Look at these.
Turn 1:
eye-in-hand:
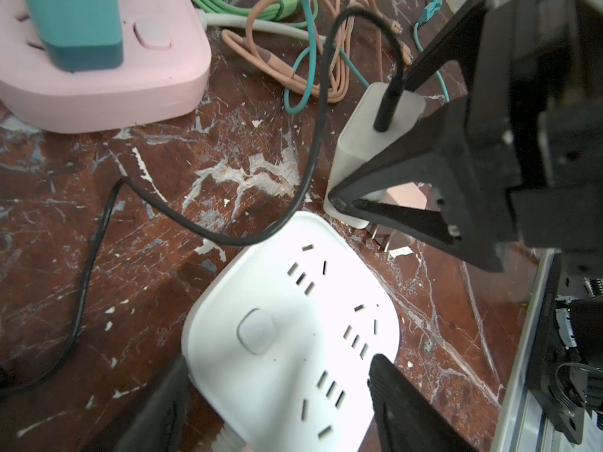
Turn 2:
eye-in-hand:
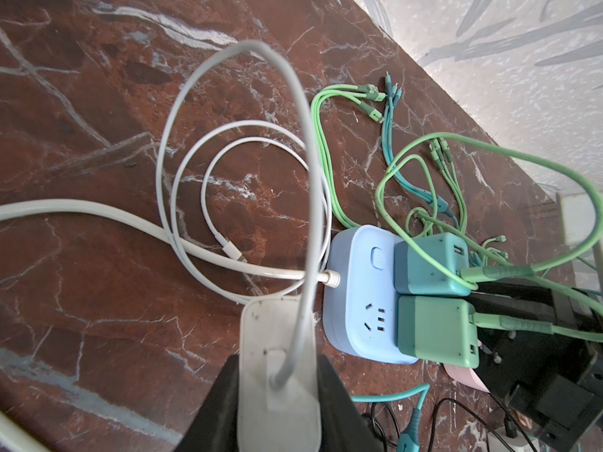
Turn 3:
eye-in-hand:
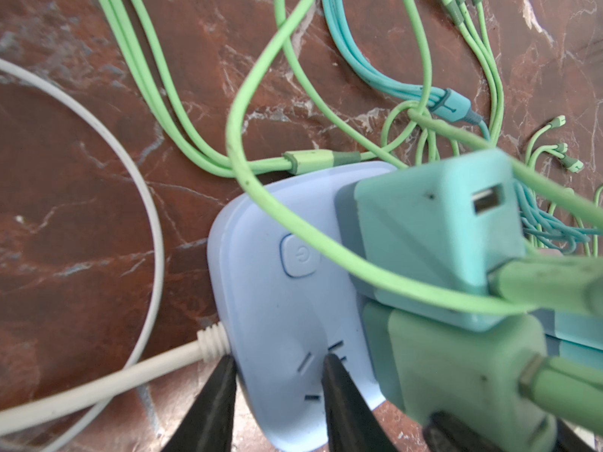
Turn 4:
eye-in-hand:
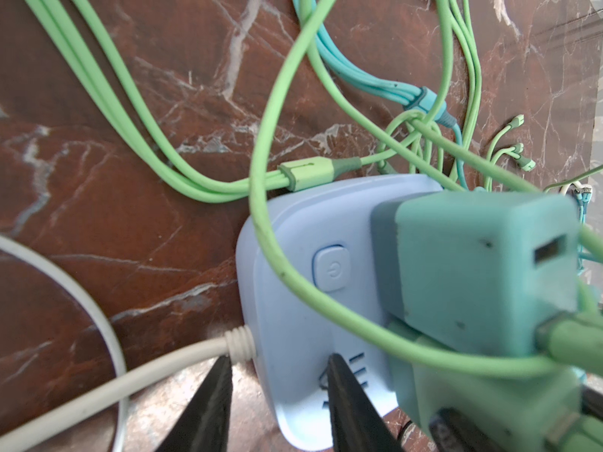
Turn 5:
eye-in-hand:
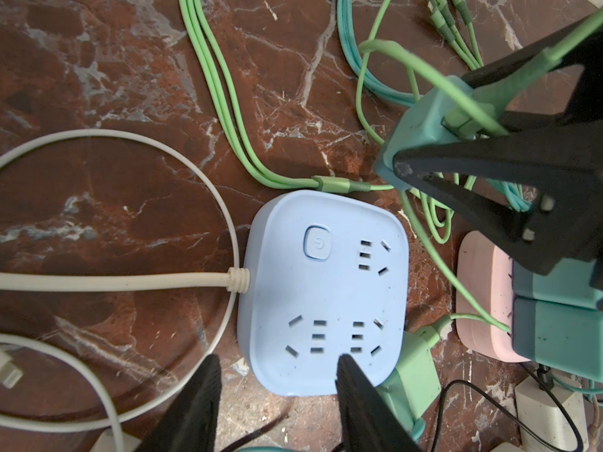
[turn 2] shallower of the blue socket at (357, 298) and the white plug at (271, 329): The white plug.
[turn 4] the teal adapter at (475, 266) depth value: 0.07 m.
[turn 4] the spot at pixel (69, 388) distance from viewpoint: 0.08 m.
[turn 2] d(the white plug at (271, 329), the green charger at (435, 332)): 0.15 m.
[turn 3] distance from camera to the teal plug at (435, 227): 0.07 m.
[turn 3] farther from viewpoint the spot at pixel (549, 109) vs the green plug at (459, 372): The spot at pixel (549, 109).
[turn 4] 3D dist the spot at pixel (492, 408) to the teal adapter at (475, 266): 0.04 m.
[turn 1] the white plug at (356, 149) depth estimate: 0.12 m.
